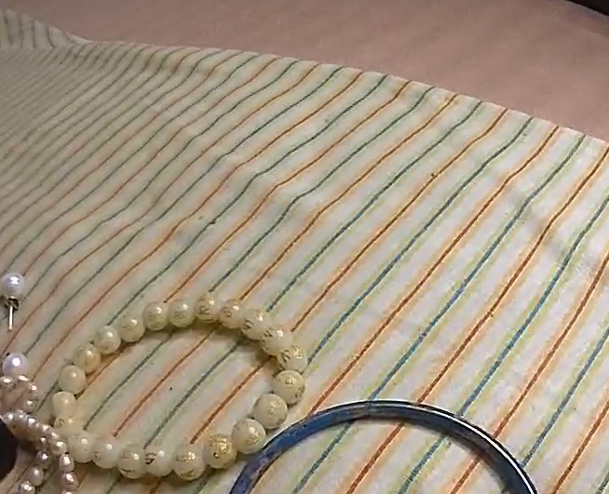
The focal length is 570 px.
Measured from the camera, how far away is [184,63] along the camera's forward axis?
244mm

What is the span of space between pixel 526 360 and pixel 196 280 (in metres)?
0.090

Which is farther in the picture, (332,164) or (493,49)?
(493,49)

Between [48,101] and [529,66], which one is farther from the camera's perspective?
[48,101]

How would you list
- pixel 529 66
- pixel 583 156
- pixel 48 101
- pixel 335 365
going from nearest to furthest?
1. pixel 335 365
2. pixel 583 156
3. pixel 529 66
4. pixel 48 101

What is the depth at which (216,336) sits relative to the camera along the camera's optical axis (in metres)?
0.146

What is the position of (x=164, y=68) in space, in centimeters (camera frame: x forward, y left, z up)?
(24.5, 6.3, 8.2)

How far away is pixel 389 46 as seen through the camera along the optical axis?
23.9 centimetres

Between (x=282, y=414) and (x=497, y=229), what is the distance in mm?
79

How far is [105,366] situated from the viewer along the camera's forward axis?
14.6cm

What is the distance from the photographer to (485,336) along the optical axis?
0.132 metres

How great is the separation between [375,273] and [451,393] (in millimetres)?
40

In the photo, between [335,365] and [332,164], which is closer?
[335,365]

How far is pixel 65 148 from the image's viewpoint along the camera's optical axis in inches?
8.63

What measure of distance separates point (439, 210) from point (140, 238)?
0.090 meters

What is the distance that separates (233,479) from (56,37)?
0.289 meters

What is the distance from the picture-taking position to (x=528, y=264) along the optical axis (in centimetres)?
14.5

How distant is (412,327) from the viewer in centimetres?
13.7

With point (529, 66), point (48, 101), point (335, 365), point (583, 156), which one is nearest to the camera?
point (335, 365)

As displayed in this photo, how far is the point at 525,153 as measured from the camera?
17.5cm

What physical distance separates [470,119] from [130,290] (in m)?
0.123

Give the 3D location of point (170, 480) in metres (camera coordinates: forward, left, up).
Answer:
(0.120, 0.032, -0.051)

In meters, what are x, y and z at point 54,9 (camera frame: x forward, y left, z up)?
(0.350, 0.174, 0.174)
